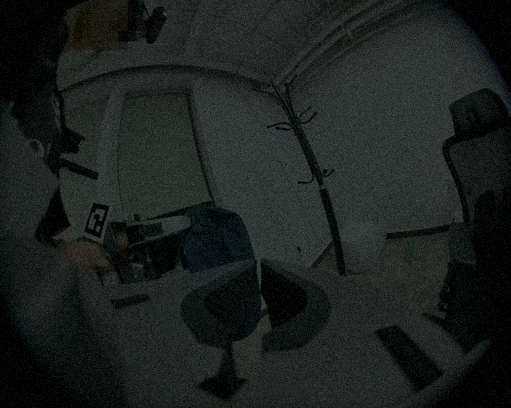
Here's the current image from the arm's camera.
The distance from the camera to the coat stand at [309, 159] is 24.9 inches.
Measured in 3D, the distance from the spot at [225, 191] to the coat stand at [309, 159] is 25.7 inches.
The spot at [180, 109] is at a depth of 40.3 inches.
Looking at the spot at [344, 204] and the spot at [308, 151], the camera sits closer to the spot at [308, 151].
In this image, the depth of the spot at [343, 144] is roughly 52.2 inches.
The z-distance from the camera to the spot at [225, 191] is 37.0 inches.
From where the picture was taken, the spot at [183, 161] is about 38.9 inches away.
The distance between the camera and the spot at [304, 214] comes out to 54.4 inches.
